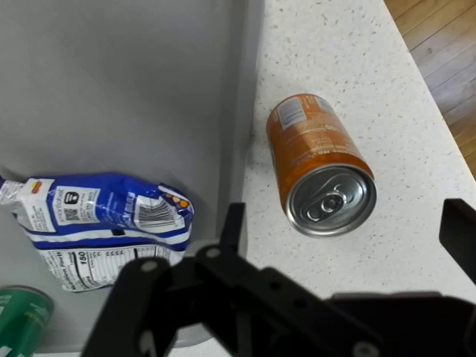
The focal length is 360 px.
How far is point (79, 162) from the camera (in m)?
0.28
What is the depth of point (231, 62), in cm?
25.1
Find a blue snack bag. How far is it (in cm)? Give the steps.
Pixel: (114, 208)
Edge pixels: (26, 232), (190, 232)
Span in pixels = 190 - 26 = 164 px
Real span ≈ 12.4 cm
Depth = focal length · real span / span in pixels = 360 · 12.4 / 164 = 27.2 cm
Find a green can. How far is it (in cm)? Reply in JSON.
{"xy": [8, 320], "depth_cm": 31.6}
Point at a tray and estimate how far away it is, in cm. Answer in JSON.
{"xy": [104, 98], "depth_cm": 25.6}
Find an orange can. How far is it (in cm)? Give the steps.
Pixel: (325, 163)
Edge pixels: (275, 173), (360, 156)
Span in pixels = √((360 - 275)² + (173 - 156)²) = 87 px
Real span ≈ 5.1 cm
Depth = focal length · real span / span in pixels = 360 · 5.1 / 87 = 21.1 cm
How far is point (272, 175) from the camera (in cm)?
31.0
